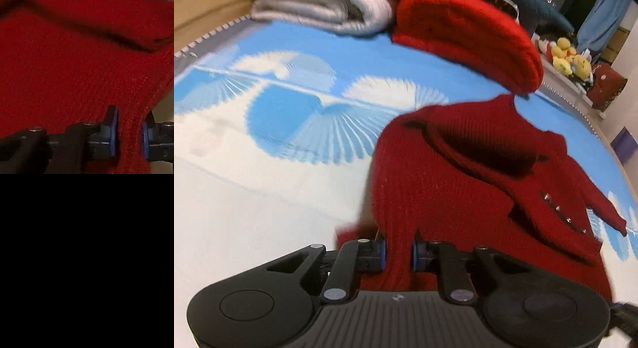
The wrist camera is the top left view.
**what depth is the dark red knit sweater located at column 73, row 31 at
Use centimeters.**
Close to 22.1 cm.

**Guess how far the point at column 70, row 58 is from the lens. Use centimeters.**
The depth is 20.5 cm.

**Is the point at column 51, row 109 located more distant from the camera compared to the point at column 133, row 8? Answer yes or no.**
no

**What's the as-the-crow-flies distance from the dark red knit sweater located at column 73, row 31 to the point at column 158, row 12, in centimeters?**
I'd say 7.7 cm.

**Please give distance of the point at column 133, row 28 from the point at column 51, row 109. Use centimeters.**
Just about 9.3 cm.

